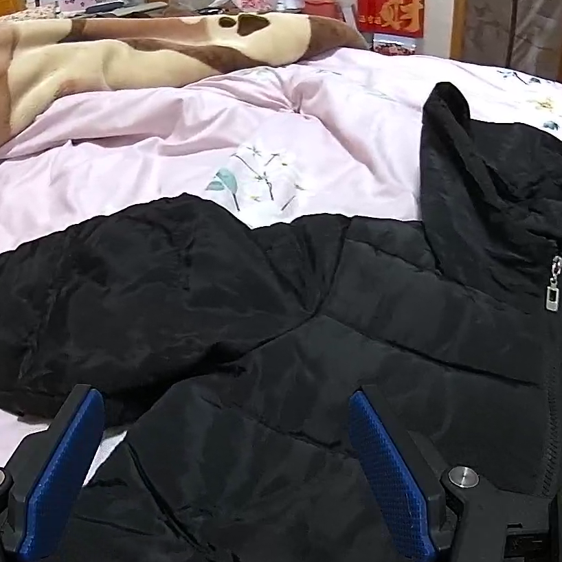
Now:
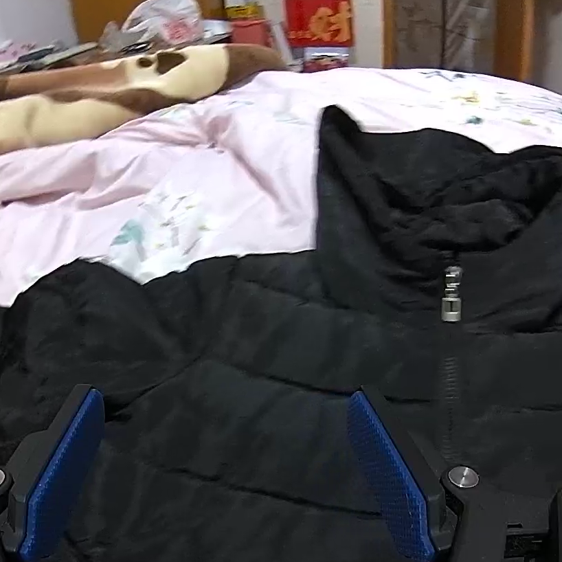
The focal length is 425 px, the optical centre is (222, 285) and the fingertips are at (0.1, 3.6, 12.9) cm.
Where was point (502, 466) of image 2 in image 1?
out of view
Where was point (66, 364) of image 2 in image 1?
[167, 307]
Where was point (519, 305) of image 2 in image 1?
out of view
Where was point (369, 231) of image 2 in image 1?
[477, 210]
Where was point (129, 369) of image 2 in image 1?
[242, 317]
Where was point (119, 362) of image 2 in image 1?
[230, 309]
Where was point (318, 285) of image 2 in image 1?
[430, 256]
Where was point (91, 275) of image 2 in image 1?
[200, 213]
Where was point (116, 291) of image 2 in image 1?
[228, 233]
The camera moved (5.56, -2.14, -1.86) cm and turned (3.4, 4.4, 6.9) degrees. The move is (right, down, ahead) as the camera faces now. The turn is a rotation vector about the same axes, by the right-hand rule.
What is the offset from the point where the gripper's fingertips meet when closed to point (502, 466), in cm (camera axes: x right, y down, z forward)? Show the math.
Same point in image 1: out of view, so can't triangulate
Depth by eye ≈ 19.2 cm
Right of the camera ≈ 16.4 cm
Down from the camera ≈ 10.6 cm
From the fingertips = (right, down, depth) - fingertips = (16.4, 10.6, 19.2) - (0.1, 3.6, 12.9) = (16.3, 7.0, 6.3) cm
If I closed now, would that point be between the fingertips? no
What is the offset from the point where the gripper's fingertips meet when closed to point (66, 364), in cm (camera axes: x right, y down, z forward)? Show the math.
Same point in image 1: (167, 307)
Lens distortion: too large to triangulate
Depth by eye ≈ 26.8 cm
Right of the camera ≈ -10.4 cm
Down from the camera ≈ 5.3 cm
From the fingertips = (right, down, depth) - fingertips = (-10.4, 5.3, 26.8) - (0.1, 3.6, 12.9) = (-10.5, 1.7, 13.9) cm
If I closed now, would that point be between the fingertips? no
